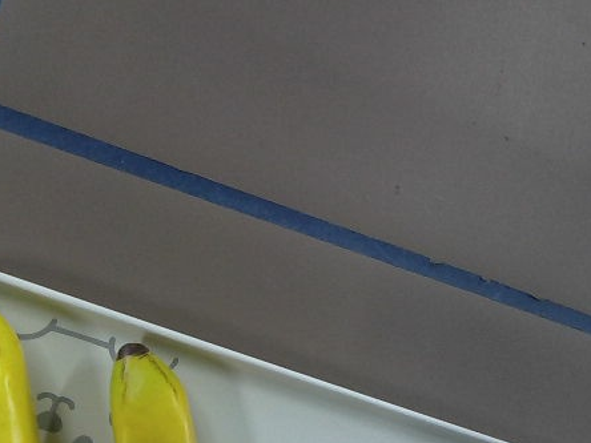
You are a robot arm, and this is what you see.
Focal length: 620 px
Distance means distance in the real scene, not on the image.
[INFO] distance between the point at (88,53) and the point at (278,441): 7.7 inches
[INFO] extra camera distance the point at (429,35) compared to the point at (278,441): 1.9 inches
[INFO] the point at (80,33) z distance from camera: 11.0 inches
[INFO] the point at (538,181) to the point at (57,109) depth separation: 2.7 inches
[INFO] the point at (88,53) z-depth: 11.0 inches
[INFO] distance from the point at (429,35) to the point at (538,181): 3.9 inches
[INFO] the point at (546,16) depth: 14.0 inches
